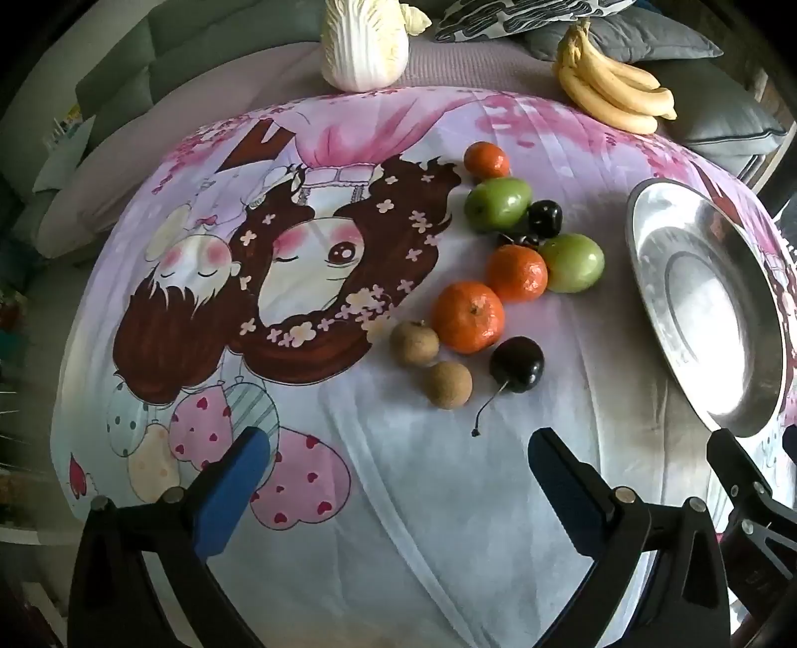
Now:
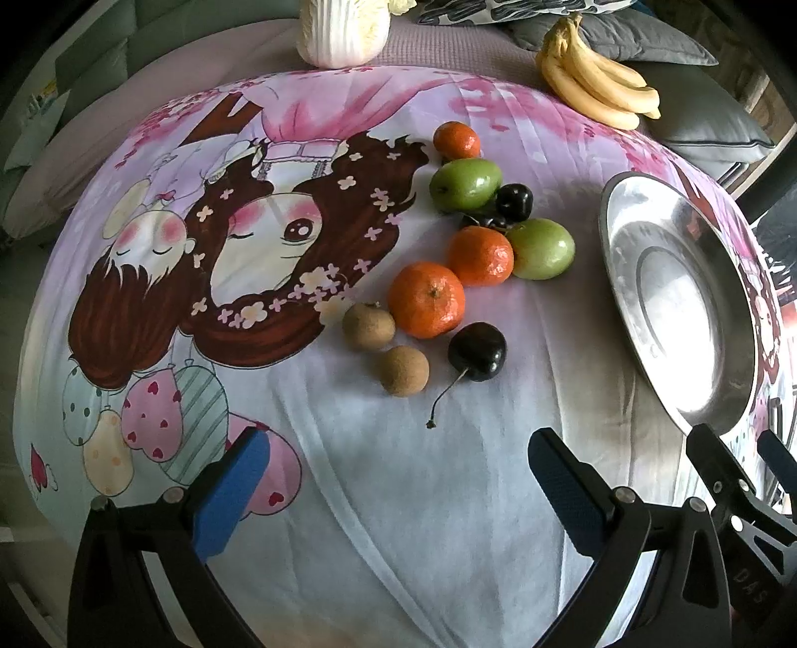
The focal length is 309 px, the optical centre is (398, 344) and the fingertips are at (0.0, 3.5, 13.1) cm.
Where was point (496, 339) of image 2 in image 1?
[534, 351]
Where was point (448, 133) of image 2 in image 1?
[478, 153]
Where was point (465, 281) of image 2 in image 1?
[503, 298]
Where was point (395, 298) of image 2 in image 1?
[439, 316]
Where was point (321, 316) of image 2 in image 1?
[368, 335]
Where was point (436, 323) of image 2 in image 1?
[478, 339]
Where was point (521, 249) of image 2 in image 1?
[554, 265]
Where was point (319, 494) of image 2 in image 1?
[367, 503]
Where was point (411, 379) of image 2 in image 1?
[456, 392]
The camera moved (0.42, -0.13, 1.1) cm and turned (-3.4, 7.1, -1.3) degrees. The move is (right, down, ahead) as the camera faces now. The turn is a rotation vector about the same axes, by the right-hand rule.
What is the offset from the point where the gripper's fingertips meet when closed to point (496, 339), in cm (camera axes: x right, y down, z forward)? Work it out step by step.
Match in image 1: (534, 351)
Lens distortion: small
With the camera's turn undone = (534, 351) rotated by (3.4, -7.1, 1.3) degrees = (490, 335)
Disparity in x = 490 − 496 = -6 px, too small to triangulate
Depth by eye ≈ 17.0 cm
Right of the camera ≈ 5.6 cm
Down from the camera ≈ -0.3 cm
Offset = (right, down, depth) − fingertips = (5.6, -0.3, 17.0) − (0.0, 3.5, 13.1) = (5.6, -3.8, 3.9) cm
Between the fingers? no
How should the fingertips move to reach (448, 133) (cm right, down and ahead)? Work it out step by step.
Match in image 1: (478, 153)
Lens distortion: too large to triangulate
Depth by eye ≈ 21.3 cm
Right of the camera ≈ 4.3 cm
Down from the camera ≈ -17.8 cm
Offset = (right, down, depth) − fingertips = (4.3, -17.8, 21.3) − (0.0, 3.5, 13.1) = (4.3, -21.3, 8.2) cm
Between the fingers? no
